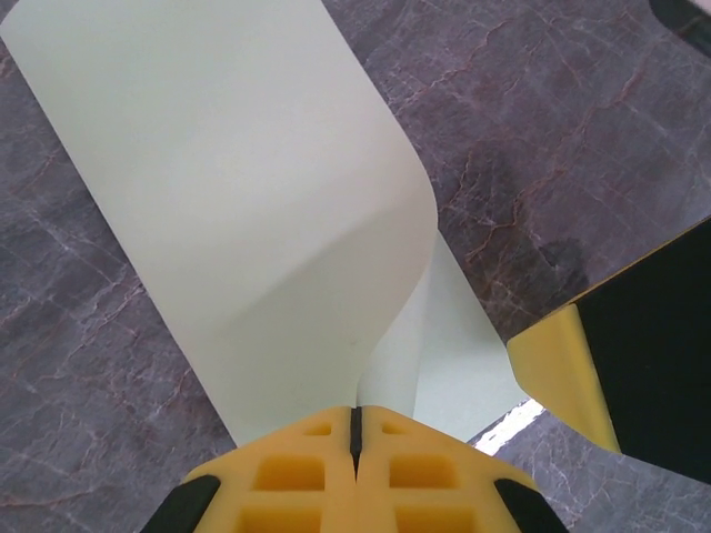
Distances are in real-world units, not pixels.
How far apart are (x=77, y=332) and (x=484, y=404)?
13.5 cm

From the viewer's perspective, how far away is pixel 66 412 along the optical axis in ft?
0.425

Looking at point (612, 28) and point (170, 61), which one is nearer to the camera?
point (170, 61)

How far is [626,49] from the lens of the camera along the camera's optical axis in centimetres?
18.2

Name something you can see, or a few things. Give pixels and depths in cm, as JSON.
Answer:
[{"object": "grey tabletop", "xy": [589, 144], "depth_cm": 17.3}]

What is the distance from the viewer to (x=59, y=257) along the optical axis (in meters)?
0.135

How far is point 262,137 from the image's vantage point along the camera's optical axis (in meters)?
0.150

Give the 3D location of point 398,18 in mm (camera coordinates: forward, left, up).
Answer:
(165, -18, 95)

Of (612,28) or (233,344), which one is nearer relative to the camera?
(233,344)

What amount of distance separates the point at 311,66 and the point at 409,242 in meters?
0.073

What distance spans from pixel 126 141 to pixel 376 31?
0.321ft

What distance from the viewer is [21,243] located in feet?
0.437

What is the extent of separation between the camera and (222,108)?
0.149 metres

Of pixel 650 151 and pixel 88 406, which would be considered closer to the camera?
pixel 88 406

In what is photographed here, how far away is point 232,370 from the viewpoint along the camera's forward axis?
0.457ft

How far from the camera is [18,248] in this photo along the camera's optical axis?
133 mm

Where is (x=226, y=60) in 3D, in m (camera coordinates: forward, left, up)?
(0.152, 0.043, 0.072)

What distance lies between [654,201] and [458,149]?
3.38 inches
